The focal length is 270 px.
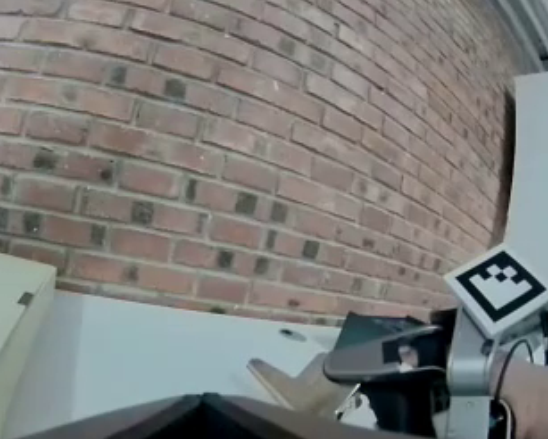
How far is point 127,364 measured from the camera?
246 millimetres

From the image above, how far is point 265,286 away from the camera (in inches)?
22.84

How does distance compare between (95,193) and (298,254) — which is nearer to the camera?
(95,193)

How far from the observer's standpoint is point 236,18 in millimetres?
510

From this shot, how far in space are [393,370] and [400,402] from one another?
0.139 feet

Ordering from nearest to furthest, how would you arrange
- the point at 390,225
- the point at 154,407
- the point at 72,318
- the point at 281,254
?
the point at 154,407
the point at 72,318
the point at 281,254
the point at 390,225

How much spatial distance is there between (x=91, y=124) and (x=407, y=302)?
969 millimetres

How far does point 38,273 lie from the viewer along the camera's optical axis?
26.9 cm

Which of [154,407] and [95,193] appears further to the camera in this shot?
[95,193]

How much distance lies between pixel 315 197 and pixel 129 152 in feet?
1.307

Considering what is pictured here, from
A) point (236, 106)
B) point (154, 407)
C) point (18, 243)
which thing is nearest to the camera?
point (154, 407)

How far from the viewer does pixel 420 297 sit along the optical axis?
875mm

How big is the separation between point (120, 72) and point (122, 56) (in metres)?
0.033

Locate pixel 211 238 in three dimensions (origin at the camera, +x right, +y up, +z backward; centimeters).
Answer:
(-12.0, -3.5, -51.4)

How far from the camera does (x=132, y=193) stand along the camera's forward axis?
0.439 metres

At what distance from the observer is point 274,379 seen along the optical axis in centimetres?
23.2

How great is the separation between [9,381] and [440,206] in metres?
1.079

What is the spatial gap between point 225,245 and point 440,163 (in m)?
0.752

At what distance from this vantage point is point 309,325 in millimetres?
616

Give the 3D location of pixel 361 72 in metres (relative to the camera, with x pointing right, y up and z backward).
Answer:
(0.231, 0.371, -0.674)

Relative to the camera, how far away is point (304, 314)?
63.9cm

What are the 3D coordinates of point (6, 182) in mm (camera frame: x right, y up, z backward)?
(-447, 85, -322)
